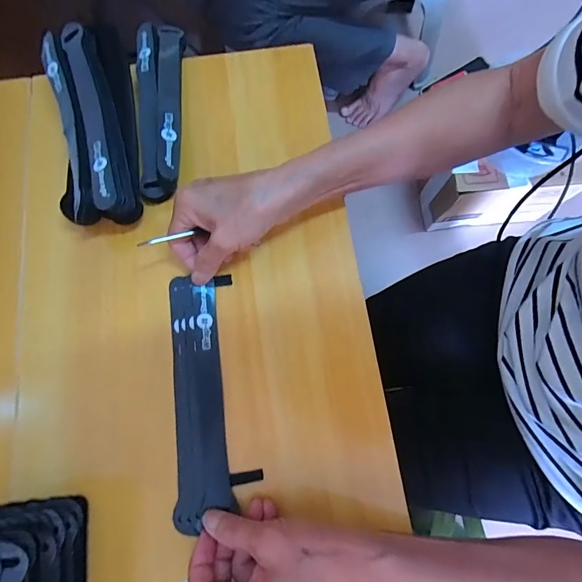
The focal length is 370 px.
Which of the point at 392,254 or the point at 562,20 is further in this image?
the point at 562,20

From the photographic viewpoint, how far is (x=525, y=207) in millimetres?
800

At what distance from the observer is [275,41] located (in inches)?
27.86

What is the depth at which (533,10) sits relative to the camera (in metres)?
1.23

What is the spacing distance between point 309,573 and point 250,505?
0.07 m

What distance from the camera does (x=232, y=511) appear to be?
0.27 meters

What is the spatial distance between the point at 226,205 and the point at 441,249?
729 millimetres

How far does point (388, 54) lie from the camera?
81.0 centimetres

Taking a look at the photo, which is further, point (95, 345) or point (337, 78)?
point (337, 78)

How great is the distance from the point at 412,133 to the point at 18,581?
387 mm

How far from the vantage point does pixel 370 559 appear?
0.733ft

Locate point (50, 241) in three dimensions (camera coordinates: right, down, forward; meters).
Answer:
(-0.221, -0.046, 0.335)

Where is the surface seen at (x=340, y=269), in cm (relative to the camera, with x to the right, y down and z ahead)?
(4.4, -1.9, 32.7)

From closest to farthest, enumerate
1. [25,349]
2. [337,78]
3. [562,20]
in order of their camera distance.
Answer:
1. [25,349]
2. [337,78]
3. [562,20]

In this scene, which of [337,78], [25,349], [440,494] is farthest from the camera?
[337,78]

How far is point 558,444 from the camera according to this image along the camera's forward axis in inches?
13.40

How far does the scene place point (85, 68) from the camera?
0.34 m

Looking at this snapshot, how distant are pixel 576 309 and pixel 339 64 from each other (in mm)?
698

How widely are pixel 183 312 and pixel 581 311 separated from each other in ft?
1.10

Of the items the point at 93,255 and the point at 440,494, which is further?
the point at 440,494

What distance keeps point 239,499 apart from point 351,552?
93mm

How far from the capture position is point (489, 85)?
0.29 m

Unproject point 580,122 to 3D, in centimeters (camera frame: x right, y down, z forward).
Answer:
(20.3, -11.8, 25.7)
